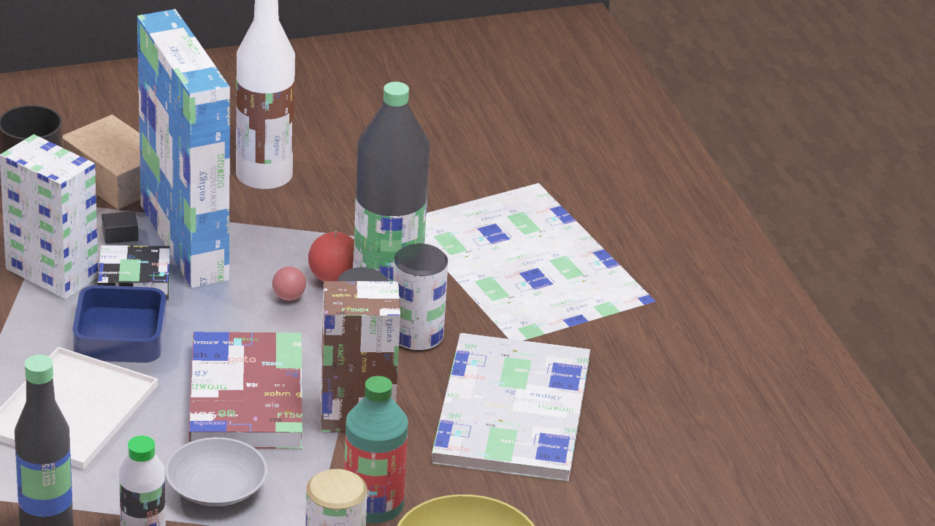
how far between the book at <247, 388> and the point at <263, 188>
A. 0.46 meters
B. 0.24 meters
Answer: A. 0.46 meters
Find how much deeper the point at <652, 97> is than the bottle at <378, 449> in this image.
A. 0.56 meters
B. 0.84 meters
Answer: B. 0.84 meters
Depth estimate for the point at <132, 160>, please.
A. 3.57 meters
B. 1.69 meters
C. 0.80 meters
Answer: A. 3.57 meters
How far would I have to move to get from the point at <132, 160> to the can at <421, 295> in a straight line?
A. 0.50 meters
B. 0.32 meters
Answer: A. 0.50 meters
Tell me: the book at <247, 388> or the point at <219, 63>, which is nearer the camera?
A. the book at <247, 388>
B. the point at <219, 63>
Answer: A. the book at <247, 388>
